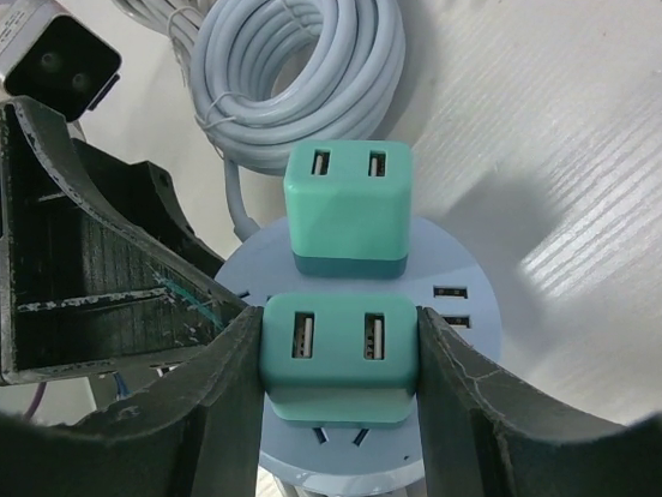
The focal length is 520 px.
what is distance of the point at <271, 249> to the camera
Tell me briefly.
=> I'd estimate 0.196 metres.
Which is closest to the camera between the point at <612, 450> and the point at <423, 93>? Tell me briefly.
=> The point at <612, 450> is the nearer one.
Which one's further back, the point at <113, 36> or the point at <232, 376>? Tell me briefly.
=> My answer is the point at <113, 36>.
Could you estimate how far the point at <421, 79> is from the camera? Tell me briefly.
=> Maybe 0.234 metres.
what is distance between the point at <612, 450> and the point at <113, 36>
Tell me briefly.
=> About 0.514 metres.
